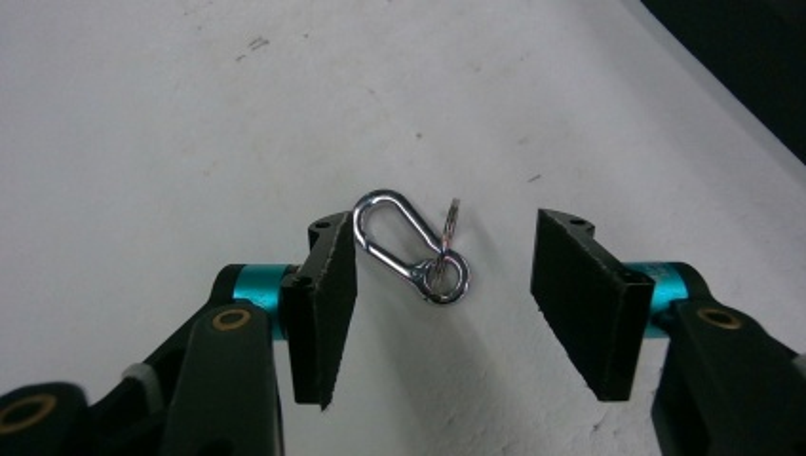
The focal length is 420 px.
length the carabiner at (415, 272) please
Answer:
Roughly 4.7 centimeters at its longest.
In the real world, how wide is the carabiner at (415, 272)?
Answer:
Looks like 1.8 centimeters.
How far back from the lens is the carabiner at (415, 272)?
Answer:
That's 13.3 centimeters.
